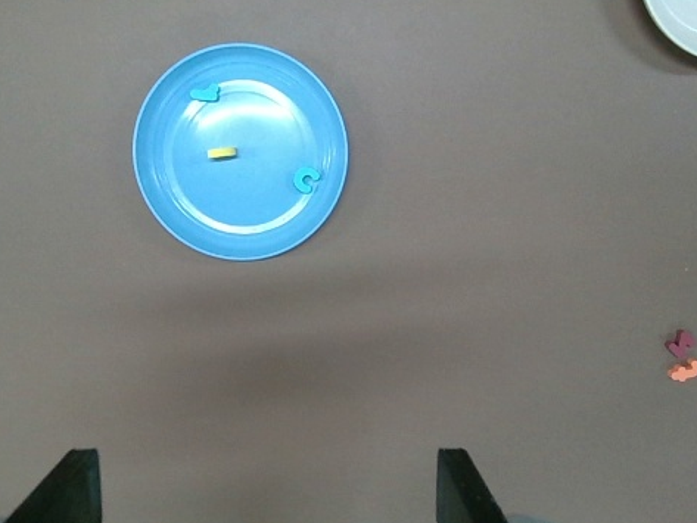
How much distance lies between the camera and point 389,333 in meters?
0.585

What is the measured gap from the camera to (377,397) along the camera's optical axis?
1.957 ft

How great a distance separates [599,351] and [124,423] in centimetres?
49.6

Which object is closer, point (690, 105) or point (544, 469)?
point (690, 105)

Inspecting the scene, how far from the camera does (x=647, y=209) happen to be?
0.591 m

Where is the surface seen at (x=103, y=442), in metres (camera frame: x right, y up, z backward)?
(-0.253, -0.188, -0.576)

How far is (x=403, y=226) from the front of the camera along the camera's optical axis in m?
0.567

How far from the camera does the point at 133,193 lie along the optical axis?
0.534 metres

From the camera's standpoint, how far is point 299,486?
1.990 ft

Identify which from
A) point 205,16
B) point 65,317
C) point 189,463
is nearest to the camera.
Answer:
point 205,16

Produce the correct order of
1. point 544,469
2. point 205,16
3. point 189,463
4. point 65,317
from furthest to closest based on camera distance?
point 544,469, point 189,463, point 65,317, point 205,16

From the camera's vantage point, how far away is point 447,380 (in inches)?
23.67

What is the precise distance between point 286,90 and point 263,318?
223 millimetres

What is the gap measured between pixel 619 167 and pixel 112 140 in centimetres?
49.4

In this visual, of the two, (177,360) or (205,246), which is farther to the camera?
(177,360)

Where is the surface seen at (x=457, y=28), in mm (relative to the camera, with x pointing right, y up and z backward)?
(102, 219, -538)

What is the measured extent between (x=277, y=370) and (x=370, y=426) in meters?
0.114

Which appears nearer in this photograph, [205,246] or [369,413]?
[205,246]

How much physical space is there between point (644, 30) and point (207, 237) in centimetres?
46.3

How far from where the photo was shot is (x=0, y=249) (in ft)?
1.739

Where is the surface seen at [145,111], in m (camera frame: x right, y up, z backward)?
(-0.184, 0.136, -0.501)

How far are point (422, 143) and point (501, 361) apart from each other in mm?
239

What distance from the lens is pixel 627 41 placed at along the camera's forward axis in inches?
21.97
